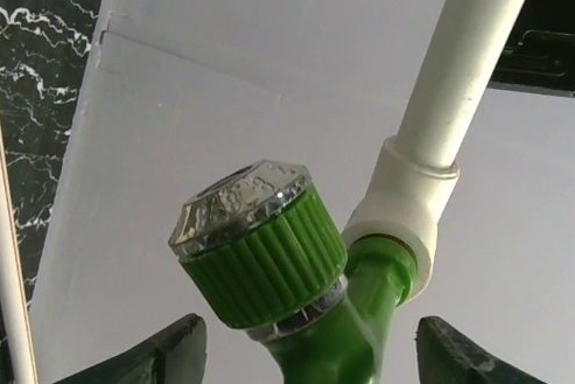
<question>Current distance from fingertips to the chrome cap at (230, 209)? I need it in inches. Use a full sentence.</question>
<answer>The gap from the gripper tips to the chrome cap at (230, 209) is around 2.0 in.</answer>
<question>What is the separation between the fingertips and the green elbow-shaped plastic faucet at (308, 292)? I need it in inches. Use a full sentence.</question>
<answer>From the fingertips, the distance to the green elbow-shaped plastic faucet at (308, 292) comes to 1.4 in.</answer>
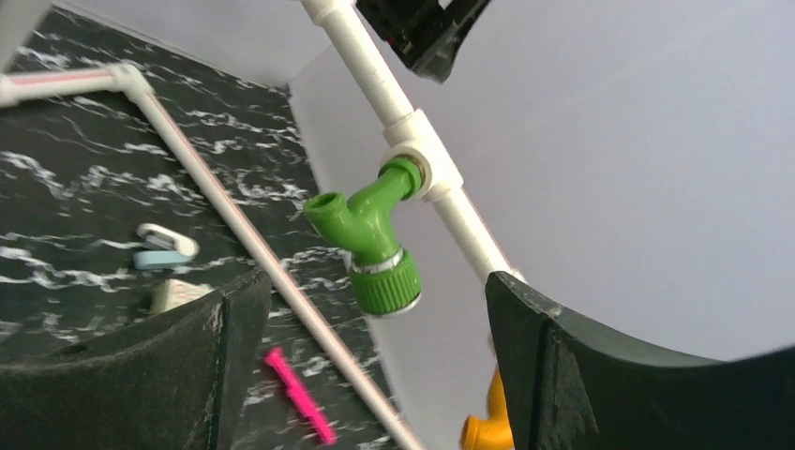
<question>Current distance from fingertips to the green faucet at (352, 222)? I need it in inches. Use a full sentence.</question>
<answer>The gap from the gripper tips to the green faucet at (352, 222) is around 2.1 in.</answer>
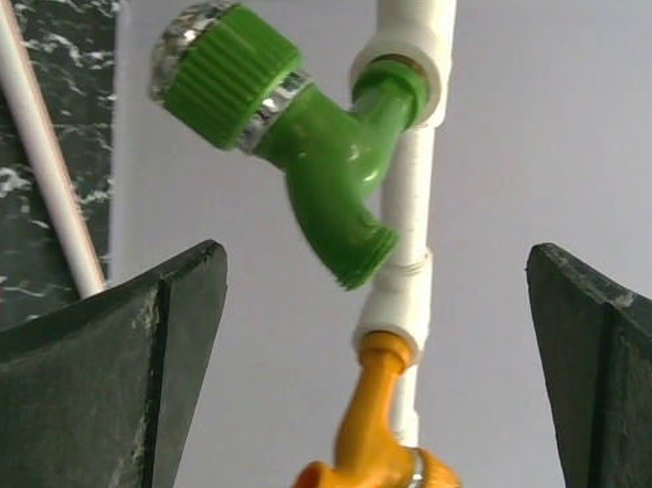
<question>Current distance from fingertips to the orange faucet at (382, 468)? I need it in inches. Use a full sentence.</question>
<answer>The gap from the gripper tips to the orange faucet at (382, 468) is around 5.9 in.</answer>
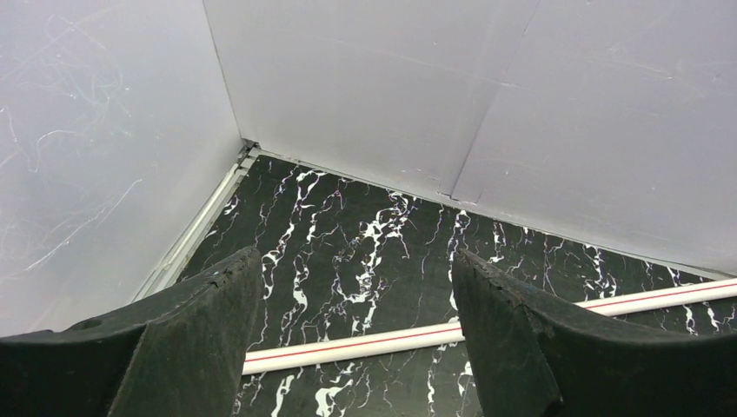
<question>Current distance from fingertips to the thin white pipe at (310, 354)? I need it in inches. Use a full sentence.</question>
<answer>The gap from the gripper tips to the thin white pipe at (310, 354) is around 14.0 in.</answer>
